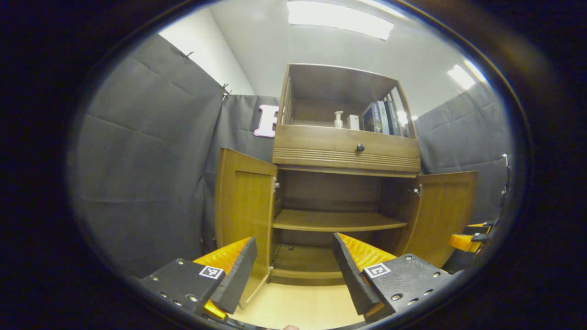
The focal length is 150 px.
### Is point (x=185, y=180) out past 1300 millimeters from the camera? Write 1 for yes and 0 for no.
0

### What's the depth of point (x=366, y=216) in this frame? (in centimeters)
62.3

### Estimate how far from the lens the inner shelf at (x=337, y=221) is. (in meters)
0.554

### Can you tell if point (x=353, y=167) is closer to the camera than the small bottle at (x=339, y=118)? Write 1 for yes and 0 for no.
1

